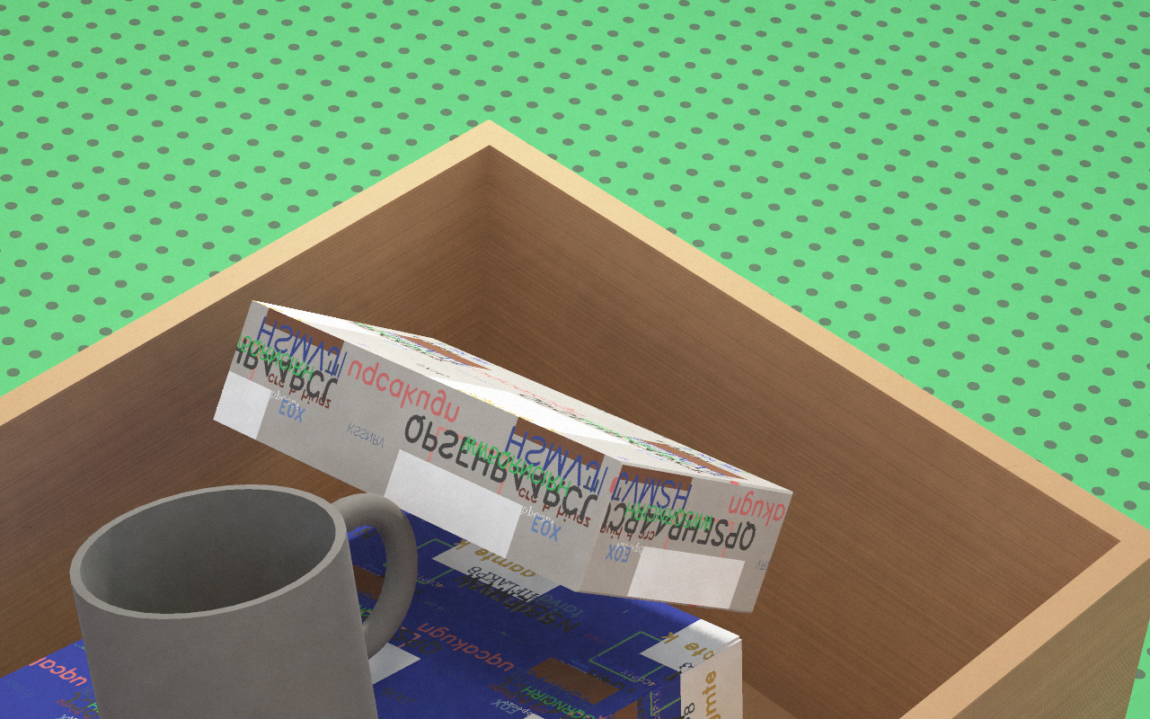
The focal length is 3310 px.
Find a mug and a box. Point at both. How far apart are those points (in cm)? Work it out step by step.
Mug: at (251, 643), depth ≈ 93.4 cm
Box: at (504, 460), depth ≈ 99.3 cm
Difference in the image plane ≈ 8.6 cm
Depth difference = 99.3 - 93.4 = 5.9 cm
Distance = √(difference in the image plane² + depth difference²) = √(8.6² + 5.9²) = 10.4 cm
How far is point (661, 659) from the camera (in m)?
1.055
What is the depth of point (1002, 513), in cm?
107.3
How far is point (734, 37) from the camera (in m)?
1.536
